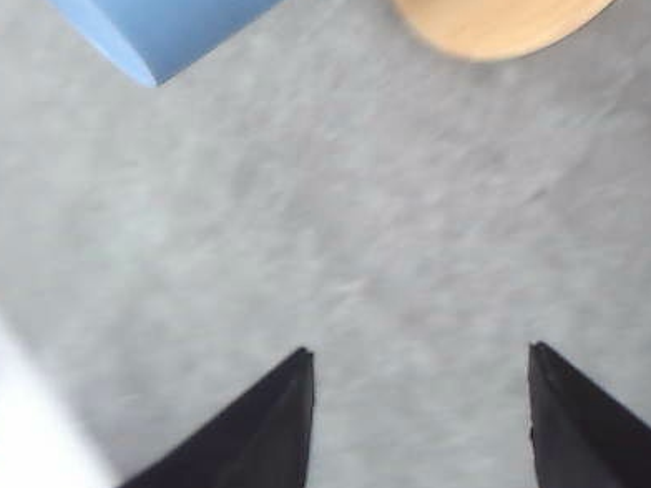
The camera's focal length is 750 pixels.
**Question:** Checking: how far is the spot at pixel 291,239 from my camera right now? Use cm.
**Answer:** 40

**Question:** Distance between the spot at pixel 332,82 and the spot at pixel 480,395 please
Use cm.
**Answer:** 18

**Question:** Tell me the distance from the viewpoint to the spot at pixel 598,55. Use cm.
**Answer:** 29

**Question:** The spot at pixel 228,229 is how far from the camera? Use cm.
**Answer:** 44

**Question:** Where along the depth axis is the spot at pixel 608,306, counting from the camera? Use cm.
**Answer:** 28

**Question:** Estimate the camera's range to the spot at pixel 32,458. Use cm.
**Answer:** 53

